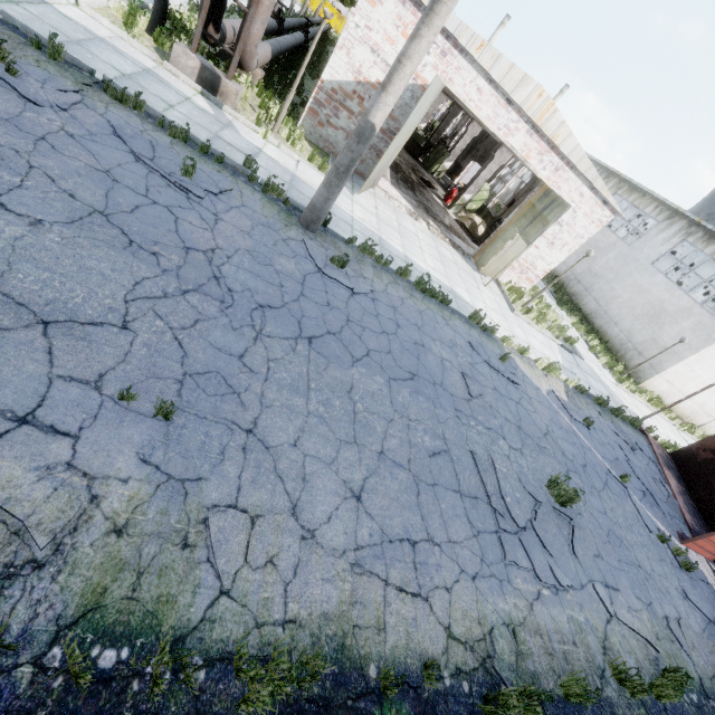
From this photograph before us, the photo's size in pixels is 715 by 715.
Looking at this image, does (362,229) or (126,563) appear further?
(362,229)

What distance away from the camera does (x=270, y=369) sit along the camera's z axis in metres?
5.01

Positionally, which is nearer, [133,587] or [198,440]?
[133,587]

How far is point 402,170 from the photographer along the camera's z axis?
1953cm

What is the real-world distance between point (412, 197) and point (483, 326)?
28.8ft

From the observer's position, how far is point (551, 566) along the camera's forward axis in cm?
589

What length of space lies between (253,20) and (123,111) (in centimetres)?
481

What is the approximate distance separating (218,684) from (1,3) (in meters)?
11.4

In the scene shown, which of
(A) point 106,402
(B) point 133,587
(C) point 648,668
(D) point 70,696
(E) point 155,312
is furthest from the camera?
(C) point 648,668

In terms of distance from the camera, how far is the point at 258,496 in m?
3.79

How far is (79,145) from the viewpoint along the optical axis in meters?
5.55

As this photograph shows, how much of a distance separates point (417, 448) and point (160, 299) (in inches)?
171

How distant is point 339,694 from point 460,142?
89.2 feet

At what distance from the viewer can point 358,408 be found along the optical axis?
5574 millimetres

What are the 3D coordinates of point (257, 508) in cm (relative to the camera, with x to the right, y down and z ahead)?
(-104, 157, 370)

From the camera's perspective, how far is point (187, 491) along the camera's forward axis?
3.42 meters

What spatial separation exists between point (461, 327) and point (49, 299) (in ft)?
29.8

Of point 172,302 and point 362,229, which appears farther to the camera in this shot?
point 362,229

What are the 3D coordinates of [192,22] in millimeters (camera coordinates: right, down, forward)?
(-5585, -11341, 12117)

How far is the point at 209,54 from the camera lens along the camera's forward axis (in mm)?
11492

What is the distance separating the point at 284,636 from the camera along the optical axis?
2.96m

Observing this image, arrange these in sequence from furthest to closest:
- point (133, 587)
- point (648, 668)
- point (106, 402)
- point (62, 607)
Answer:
point (648, 668) > point (106, 402) > point (133, 587) > point (62, 607)

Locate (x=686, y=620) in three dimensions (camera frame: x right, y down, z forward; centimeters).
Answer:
(672, 538, 730)
